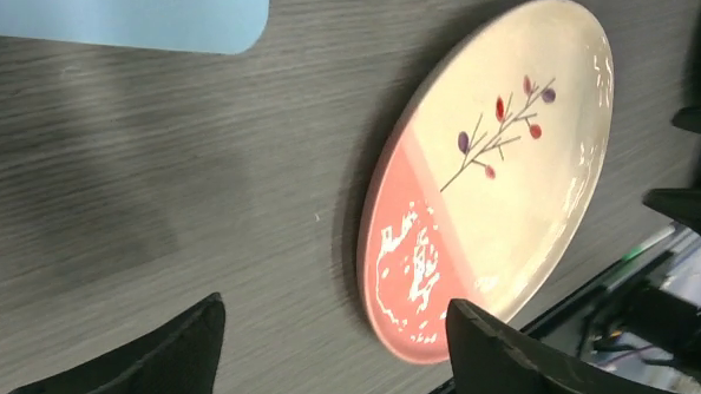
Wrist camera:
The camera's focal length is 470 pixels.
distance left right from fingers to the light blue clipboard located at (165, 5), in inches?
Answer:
1.7 inches to the left
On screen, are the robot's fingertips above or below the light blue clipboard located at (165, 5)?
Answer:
below
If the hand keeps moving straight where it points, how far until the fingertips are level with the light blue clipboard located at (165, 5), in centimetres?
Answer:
4.0 centimetres
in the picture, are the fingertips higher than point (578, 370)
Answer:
yes
